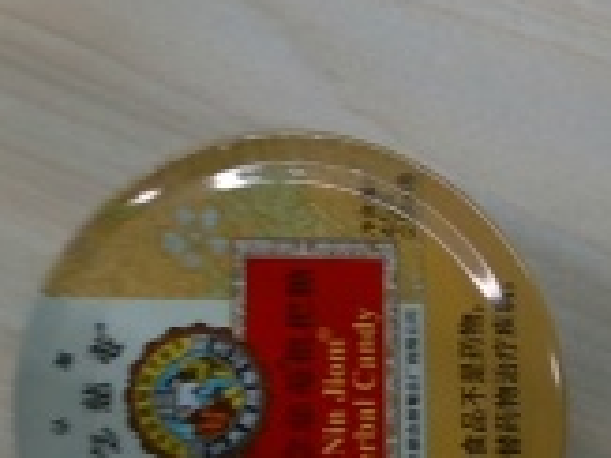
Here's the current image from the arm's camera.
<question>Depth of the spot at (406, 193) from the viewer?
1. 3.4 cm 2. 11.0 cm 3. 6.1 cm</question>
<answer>2.</answer>
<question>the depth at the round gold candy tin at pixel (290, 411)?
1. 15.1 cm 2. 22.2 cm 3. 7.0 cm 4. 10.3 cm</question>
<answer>4.</answer>
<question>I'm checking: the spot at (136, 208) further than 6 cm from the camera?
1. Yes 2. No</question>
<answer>1.</answer>
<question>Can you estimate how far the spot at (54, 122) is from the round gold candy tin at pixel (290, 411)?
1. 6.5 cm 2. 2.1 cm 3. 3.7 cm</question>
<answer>1.</answer>
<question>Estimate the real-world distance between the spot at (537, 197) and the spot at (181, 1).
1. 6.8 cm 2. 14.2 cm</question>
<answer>1.</answer>
